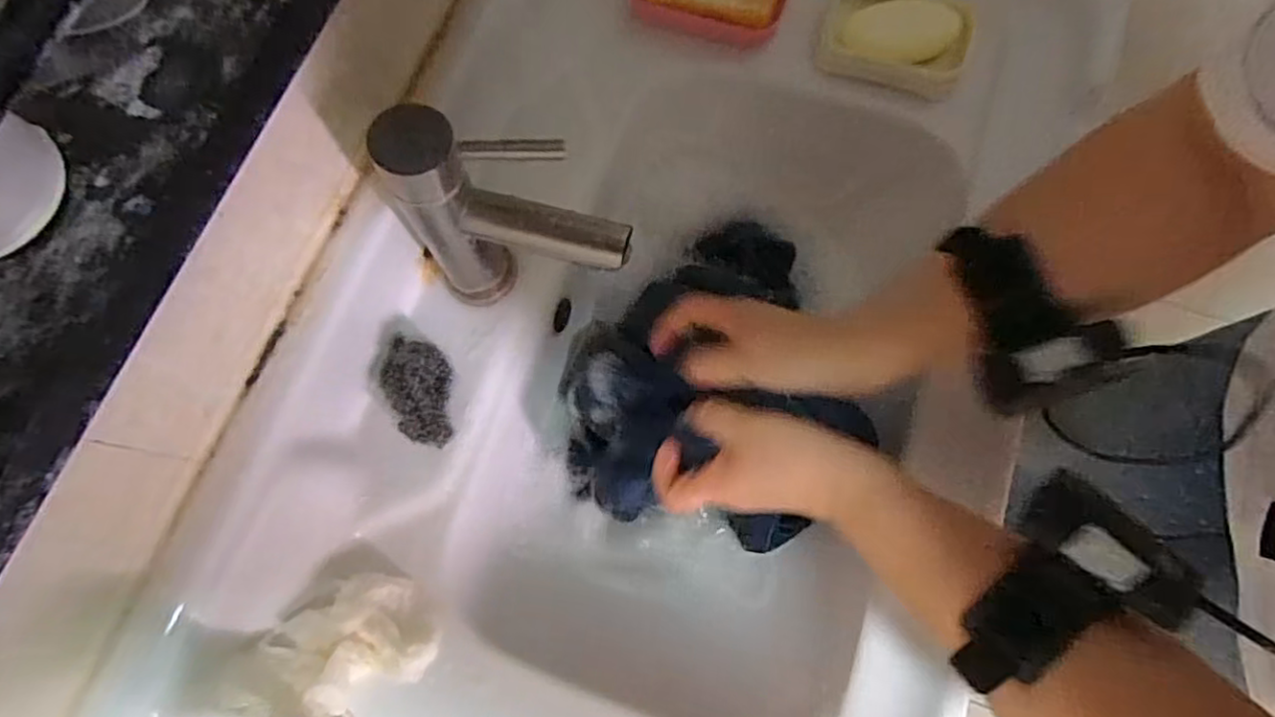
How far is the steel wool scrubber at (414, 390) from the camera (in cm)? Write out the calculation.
Edge pixels: (414, 338), (415, 442)
Physical span ≈ 7.3 cm
Span in the image = √((415 - 414)² + (442 - 338)²) = 104 px
Focal length ≈ 660 px
Distance = focal length × physical span / span in the image = 660 × 7.3 / 104 = 46.3 cm
